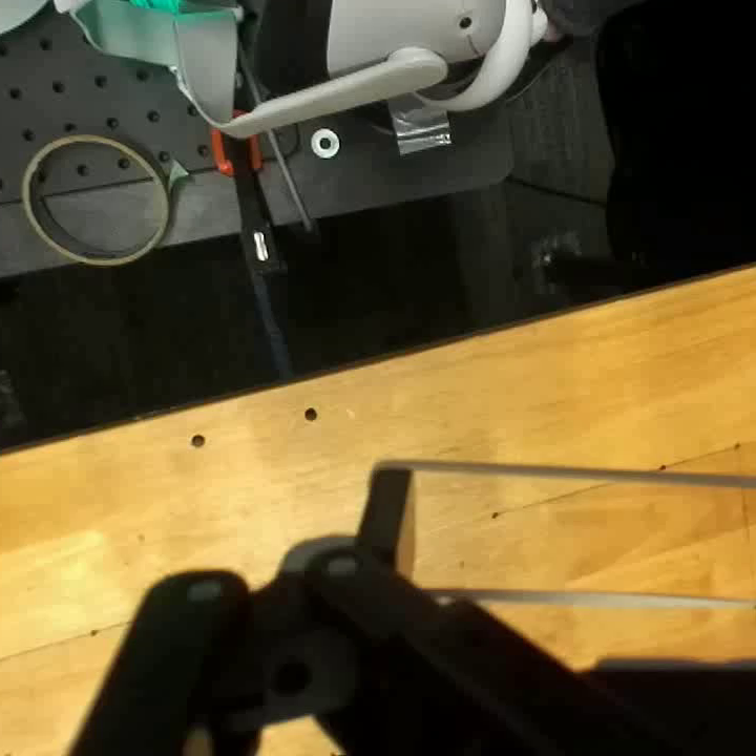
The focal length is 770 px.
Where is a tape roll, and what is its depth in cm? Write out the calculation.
Location: (55, 234)
Opposite edges: (96, 135), (96, 265)
Span in pixels = 265 - 135 = 130 px
True span ~ 8.4 cm
Depth = focal length * true span / span in pixels = 770 * 8.4 / 130 = 49.8 cm
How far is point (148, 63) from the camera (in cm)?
50.0
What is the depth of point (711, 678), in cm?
9.4
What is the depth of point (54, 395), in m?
1.294
